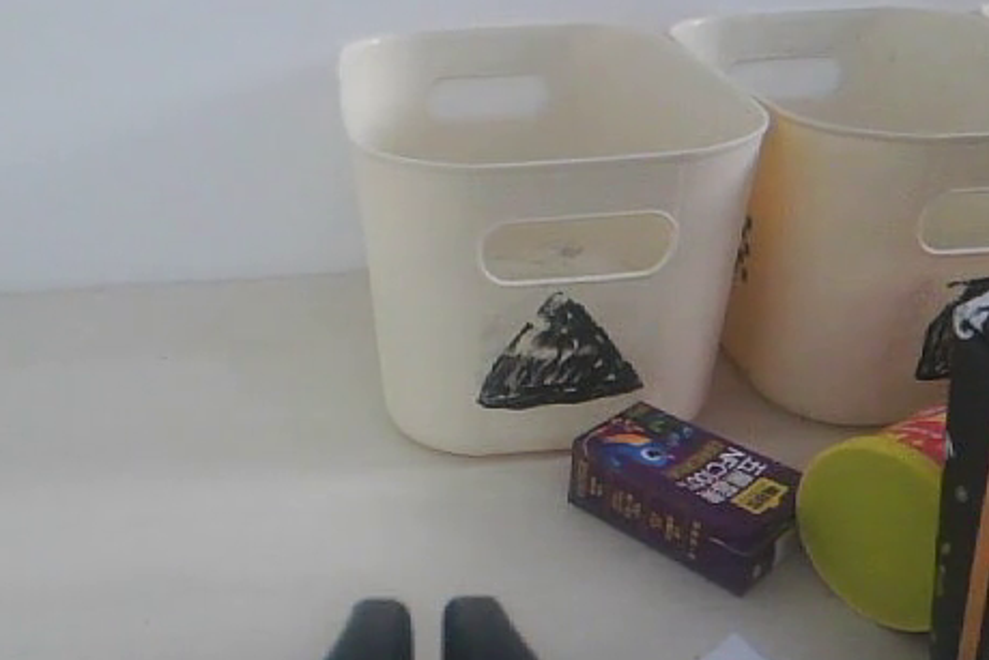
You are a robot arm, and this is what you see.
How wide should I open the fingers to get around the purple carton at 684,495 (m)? 0.05 m
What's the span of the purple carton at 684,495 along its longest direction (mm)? 94 mm
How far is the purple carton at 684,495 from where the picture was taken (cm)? 40 cm
